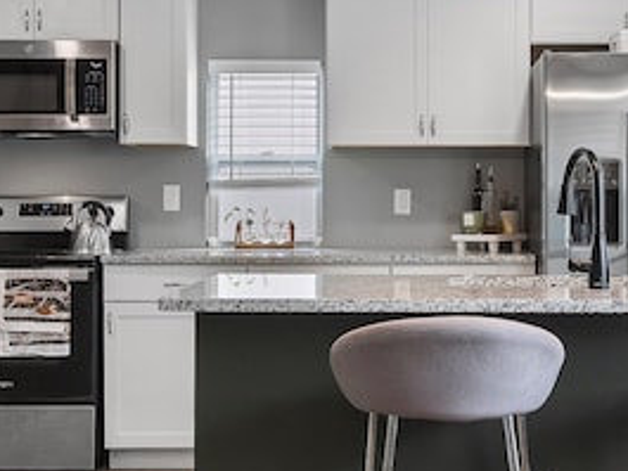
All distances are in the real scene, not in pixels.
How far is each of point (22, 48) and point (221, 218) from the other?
46.8 inches

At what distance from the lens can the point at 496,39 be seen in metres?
5.08

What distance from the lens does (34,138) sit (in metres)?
5.49

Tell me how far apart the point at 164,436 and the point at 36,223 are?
1279 millimetres

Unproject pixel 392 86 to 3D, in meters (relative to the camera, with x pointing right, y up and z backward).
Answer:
(0.36, 0.68, -5.13)

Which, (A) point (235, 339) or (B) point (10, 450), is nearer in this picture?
(A) point (235, 339)

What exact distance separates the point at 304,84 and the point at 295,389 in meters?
2.85

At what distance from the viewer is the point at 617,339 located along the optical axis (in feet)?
9.05

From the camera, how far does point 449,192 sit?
214 inches

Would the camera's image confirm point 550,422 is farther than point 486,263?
No

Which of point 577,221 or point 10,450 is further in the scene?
point 10,450

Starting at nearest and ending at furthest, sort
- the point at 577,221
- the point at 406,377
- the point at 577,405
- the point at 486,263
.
the point at 406,377
the point at 577,405
the point at 577,221
the point at 486,263

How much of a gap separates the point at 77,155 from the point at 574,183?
2.41 m

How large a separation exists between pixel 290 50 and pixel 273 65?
11cm

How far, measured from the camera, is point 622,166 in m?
4.50

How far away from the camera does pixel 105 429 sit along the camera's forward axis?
489cm

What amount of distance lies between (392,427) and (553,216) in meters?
2.39

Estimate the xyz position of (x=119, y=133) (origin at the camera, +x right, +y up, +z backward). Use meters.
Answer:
(-0.87, 0.46, -5.19)

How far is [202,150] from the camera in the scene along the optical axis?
5.52 metres

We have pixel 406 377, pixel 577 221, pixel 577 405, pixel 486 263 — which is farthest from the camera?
pixel 486 263

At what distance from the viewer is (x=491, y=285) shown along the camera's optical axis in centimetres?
303

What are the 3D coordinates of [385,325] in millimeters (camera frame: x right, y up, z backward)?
(146, -183, -2310)

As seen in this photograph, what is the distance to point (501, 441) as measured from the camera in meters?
2.79
